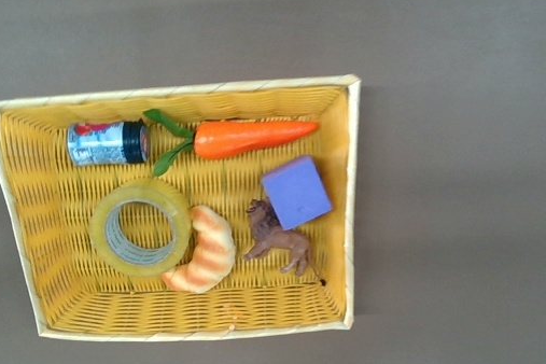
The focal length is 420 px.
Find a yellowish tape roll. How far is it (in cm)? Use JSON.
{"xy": [135, 261], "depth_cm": 49.9}
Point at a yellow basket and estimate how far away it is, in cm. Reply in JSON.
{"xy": [84, 299], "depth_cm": 55.0}
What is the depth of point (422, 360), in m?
0.593
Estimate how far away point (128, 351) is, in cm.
58.5
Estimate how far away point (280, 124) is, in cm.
47.3
